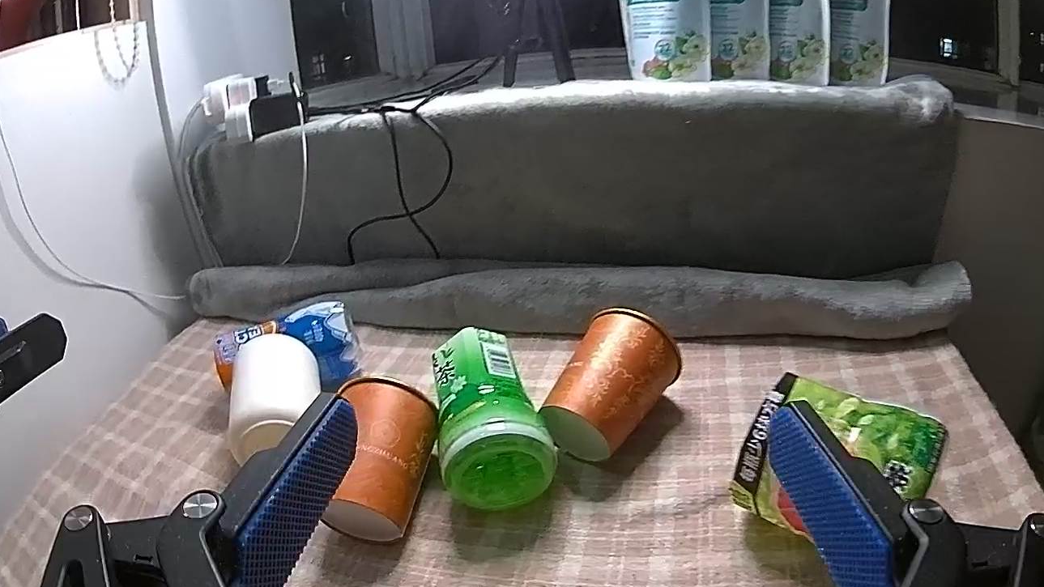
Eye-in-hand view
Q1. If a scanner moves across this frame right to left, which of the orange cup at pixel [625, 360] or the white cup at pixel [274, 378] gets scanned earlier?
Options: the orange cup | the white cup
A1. the orange cup

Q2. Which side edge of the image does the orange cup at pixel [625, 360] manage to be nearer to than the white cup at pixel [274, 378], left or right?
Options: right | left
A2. right

